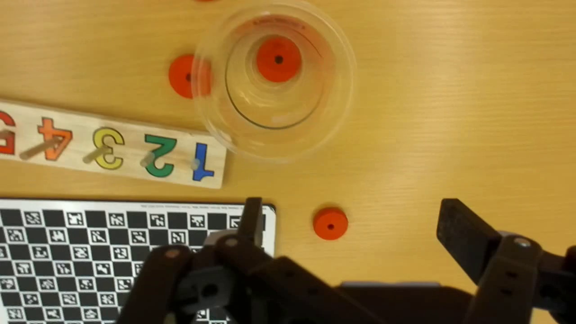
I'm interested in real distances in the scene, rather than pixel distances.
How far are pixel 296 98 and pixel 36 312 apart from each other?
0.38 meters

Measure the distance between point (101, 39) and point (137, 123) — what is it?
0.07 meters

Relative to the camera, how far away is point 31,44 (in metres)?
0.27

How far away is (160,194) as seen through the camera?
1.095 ft

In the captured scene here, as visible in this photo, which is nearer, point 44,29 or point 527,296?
point 527,296

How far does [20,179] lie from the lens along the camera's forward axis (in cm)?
31.7

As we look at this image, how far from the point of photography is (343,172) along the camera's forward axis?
33.2 cm

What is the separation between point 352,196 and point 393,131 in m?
0.08

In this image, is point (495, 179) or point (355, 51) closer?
point (355, 51)

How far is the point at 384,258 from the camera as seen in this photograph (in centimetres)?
38.1

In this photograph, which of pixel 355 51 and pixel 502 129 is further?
pixel 502 129

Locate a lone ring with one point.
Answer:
[331, 218]

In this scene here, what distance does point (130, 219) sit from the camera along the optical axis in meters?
0.34

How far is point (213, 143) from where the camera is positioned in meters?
0.30

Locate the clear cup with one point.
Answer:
(332, 105)

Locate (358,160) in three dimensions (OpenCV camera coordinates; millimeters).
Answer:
(69, -4, 328)

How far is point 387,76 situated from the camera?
0.29 m

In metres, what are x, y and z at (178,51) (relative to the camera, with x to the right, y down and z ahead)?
(-0.093, -0.095, 0.277)

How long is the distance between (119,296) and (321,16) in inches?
14.09
